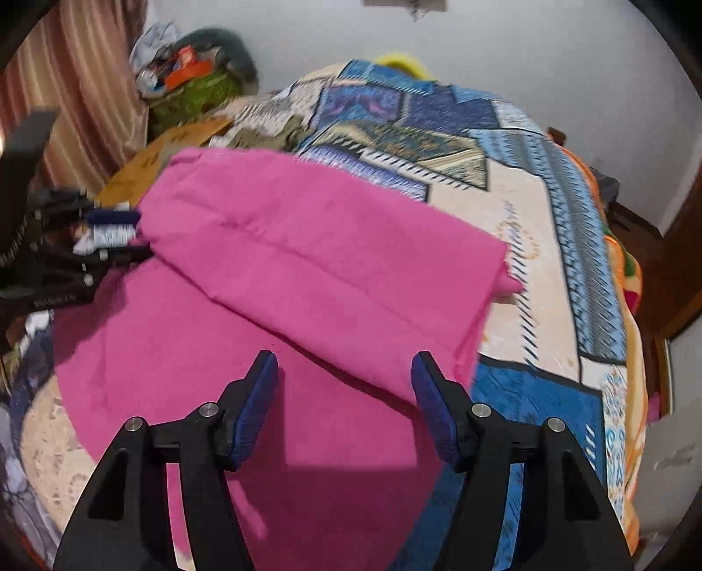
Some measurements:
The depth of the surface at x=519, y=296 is 19.6 cm.
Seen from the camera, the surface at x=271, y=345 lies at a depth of 13.3 cm.
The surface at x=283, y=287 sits 14.7 cm from the camera.
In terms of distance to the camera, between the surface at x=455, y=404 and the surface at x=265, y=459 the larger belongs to the surface at x=265, y=459.
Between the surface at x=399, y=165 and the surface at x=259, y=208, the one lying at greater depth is the surface at x=399, y=165.
